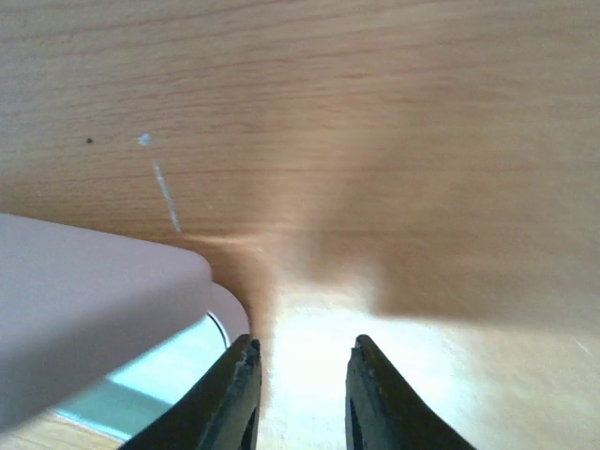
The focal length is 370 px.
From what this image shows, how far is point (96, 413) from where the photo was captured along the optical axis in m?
0.15

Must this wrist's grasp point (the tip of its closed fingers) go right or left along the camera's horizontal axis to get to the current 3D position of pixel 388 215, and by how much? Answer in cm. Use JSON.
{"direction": "right", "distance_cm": 2.2}

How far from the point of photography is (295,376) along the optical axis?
12.2 cm

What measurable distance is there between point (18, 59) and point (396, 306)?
0.15 meters

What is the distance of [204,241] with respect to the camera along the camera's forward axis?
0.12 meters

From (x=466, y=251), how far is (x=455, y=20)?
0.05 metres

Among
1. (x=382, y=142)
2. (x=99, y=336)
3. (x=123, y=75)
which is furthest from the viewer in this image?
(x=123, y=75)

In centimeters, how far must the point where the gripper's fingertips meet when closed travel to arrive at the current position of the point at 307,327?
2.0

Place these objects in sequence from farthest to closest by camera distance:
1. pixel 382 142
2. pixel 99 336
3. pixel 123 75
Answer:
pixel 123 75
pixel 382 142
pixel 99 336

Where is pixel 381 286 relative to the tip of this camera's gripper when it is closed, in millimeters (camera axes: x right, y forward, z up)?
(21, 8, 15)

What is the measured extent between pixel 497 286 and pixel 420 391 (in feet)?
0.13

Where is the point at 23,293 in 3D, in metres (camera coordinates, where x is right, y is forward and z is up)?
(-0.048, 0.063, -0.012)

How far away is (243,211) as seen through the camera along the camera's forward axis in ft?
0.37

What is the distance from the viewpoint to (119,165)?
124mm

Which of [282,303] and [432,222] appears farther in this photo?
[282,303]

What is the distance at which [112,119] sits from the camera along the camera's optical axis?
4.71 inches

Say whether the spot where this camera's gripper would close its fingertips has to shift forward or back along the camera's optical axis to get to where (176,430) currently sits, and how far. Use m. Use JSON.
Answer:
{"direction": "back", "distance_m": 0.043}

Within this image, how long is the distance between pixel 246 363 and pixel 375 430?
28 mm

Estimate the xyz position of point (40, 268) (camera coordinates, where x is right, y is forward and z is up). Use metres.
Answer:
(-0.054, 0.076, -0.009)

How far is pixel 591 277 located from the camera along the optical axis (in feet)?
0.28

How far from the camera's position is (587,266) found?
85 millimetres

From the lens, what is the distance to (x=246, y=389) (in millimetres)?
74

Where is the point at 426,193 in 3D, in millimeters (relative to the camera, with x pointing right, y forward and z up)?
(32, 93, 8)

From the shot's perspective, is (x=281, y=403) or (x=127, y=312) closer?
(x=127, y=312)

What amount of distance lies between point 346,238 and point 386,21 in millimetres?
55

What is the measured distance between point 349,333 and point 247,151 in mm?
62

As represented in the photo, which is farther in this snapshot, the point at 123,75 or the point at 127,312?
the point at 123,75
